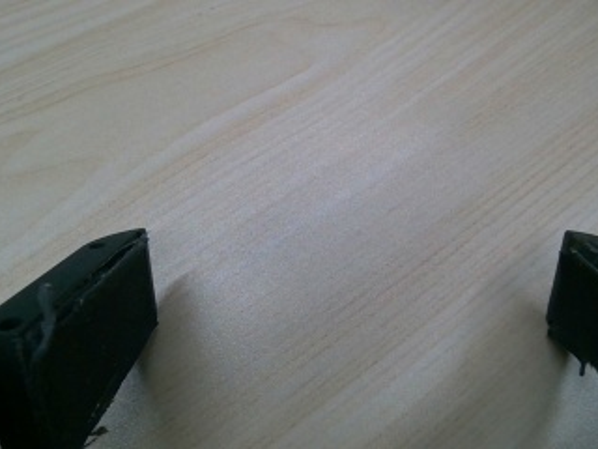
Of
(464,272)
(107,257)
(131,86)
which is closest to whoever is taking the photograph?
(107,257)

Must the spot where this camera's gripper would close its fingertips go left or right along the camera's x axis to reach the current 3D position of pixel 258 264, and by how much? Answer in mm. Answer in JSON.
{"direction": "left", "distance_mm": 25}

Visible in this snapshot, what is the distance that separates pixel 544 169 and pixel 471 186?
0.95 inches

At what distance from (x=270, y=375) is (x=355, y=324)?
24 mm

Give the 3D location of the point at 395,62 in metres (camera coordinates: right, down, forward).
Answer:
(0.033, -0.056, 0.139)

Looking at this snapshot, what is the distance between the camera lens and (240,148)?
125mm

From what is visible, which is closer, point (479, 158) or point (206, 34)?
point (479, 158)

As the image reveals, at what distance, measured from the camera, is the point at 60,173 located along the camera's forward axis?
12.3cm

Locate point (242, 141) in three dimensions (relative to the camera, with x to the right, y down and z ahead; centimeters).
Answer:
(-1.7, -2.6, 12.6)

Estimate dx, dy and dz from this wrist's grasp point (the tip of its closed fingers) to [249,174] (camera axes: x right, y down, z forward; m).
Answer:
(-0.029, -0.022, 0.008)

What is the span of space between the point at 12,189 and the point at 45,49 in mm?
57

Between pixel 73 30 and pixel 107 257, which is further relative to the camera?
pixel 73 30

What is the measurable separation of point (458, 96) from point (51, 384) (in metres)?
0.132

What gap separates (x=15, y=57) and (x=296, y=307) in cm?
13.2

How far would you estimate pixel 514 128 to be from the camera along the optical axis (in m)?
0.126

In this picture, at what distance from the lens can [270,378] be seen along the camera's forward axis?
9.7 cm

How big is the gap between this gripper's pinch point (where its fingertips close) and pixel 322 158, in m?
0.030

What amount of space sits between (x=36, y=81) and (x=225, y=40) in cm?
6.4

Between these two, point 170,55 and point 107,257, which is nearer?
point 107,257

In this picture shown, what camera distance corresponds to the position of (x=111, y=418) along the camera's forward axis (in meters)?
0.095

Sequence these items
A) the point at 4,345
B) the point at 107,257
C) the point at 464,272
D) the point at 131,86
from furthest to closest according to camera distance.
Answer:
the point at 131,86, the point at 464,272, the point at 107,257, the point at 4,345

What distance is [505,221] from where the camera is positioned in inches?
4.42

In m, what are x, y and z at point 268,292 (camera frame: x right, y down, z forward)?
(-0.008, 0.018, 0.106)

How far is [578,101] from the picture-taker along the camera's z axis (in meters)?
0.130

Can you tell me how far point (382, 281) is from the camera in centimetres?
10.6

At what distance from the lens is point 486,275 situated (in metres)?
0.106

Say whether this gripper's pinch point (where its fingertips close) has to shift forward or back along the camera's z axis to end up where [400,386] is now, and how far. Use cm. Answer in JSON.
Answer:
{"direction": "back", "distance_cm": 1.8}
